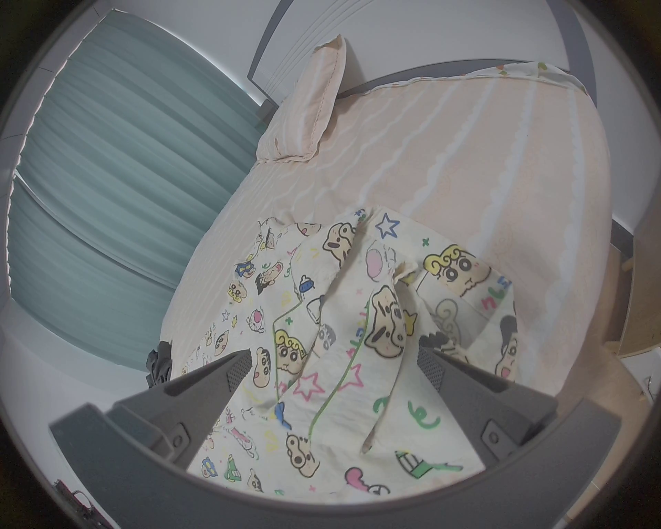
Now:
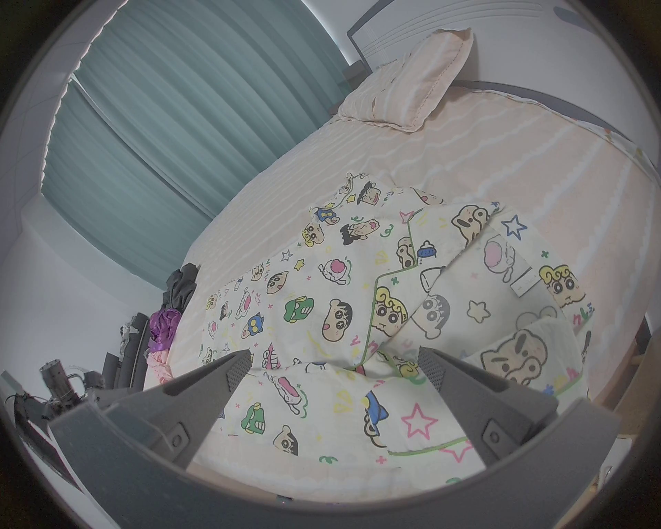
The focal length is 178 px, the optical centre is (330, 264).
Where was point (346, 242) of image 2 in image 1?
[259, 291]
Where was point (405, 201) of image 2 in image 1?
[290, 239]
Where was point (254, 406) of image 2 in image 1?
[229, 458]
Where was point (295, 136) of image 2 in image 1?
[230, 188]
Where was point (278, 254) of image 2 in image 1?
[220, 316]
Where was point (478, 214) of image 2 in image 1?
[343, 231]
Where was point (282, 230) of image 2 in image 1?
[221, 290]
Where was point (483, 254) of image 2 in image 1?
[366, 266]
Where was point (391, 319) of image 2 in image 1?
[293, 358]
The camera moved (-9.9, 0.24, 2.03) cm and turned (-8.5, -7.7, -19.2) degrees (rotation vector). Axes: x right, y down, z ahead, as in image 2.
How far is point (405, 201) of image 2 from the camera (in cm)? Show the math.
In image 1: (290, 239)
Lens distortion: too large to triangulate
Estimated depth ≈ 20.9 cm
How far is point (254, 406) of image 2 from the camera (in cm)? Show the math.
In image 1: (229, 458)
Lens distortion: too large to triangulate
Estimated depth ≈ 18.8 cm
